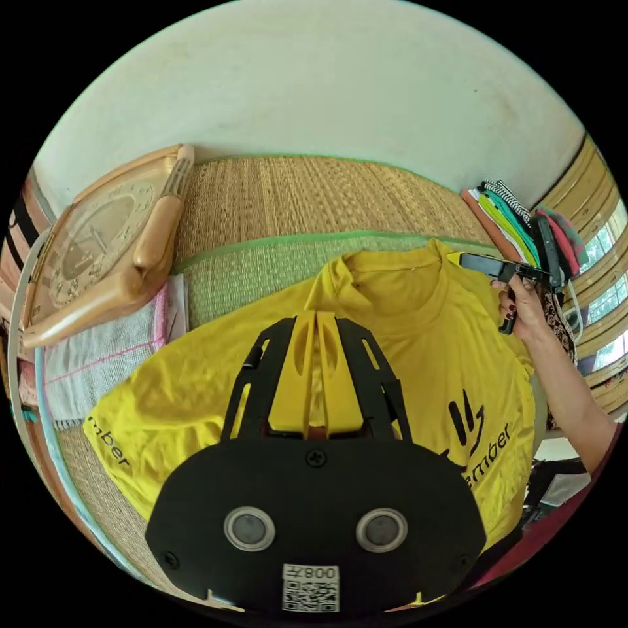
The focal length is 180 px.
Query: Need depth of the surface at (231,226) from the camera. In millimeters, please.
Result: Somewhere near 239 mm.
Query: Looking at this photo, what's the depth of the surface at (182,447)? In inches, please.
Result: Somewhere near 5.3 in.
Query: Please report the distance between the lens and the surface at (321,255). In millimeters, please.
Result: About 250 mm from the camera.
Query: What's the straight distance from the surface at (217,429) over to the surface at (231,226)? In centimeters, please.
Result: Close to 26.7 cm.
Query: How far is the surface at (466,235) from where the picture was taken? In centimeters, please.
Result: 40.2 cm from the camera.
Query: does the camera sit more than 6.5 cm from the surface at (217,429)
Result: Yes.
